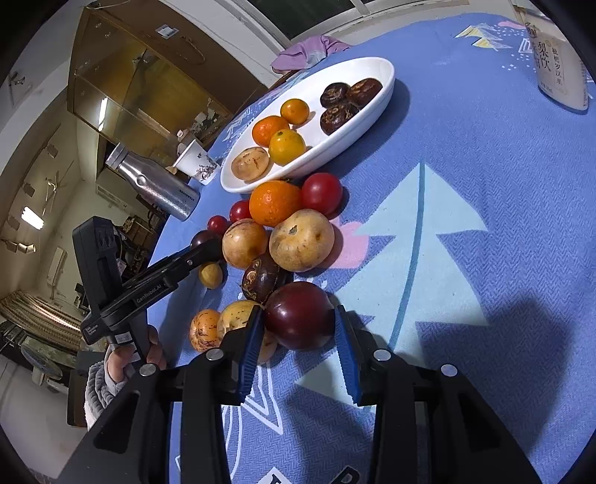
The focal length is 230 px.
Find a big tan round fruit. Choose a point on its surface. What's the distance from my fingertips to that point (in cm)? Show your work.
Where the fingertips would meet: pixel (301, 317), depth ≈ 12.9 cm
Big tan round fruit: pixel (301, 242), depth ≈ 14.1 cm
Forward = object depth - fingertip depth = 14.1 - 12.9 = 1.2 cm
Right of the fingertips ≈ 0.0 cm
Down from the fingertips ≈ -4.3 cm
Total distance = sqrt(forward^2 + right^2 + down^2) = sqrt(1.2^2 + 0.0^2 + (-4.3)^2) = 4.5 cm
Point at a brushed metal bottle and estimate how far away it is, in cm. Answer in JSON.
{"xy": [149, 178], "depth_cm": 34.8}
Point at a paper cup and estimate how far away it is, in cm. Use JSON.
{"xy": [193, 162], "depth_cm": 38.8}
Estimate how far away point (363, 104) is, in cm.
18.9
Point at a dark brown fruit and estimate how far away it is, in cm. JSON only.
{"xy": [338, 115], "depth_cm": 17.9}
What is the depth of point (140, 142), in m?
1.389
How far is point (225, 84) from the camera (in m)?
0.984
